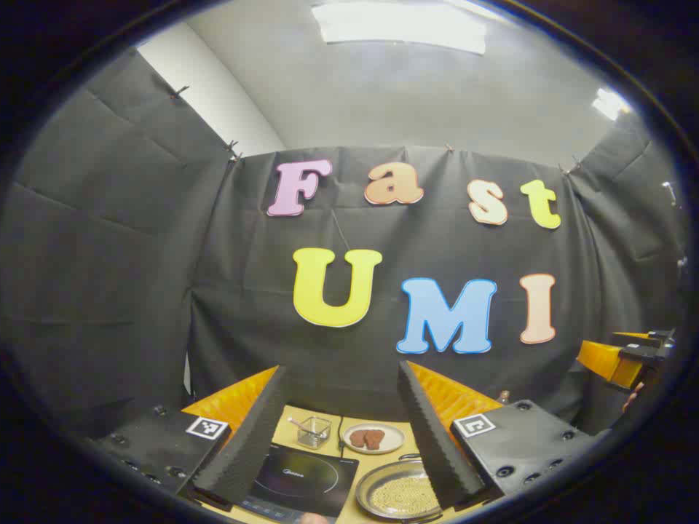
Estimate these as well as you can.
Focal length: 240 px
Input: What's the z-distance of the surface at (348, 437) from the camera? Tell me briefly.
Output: Maybe 581 mm.
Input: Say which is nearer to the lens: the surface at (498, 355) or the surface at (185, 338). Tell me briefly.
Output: The surface at (498, 355), it seems.
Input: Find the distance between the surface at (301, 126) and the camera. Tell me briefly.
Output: About 2397 mm.
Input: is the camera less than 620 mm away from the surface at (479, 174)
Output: nope
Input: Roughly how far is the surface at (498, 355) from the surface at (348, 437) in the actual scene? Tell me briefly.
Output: 644 mm
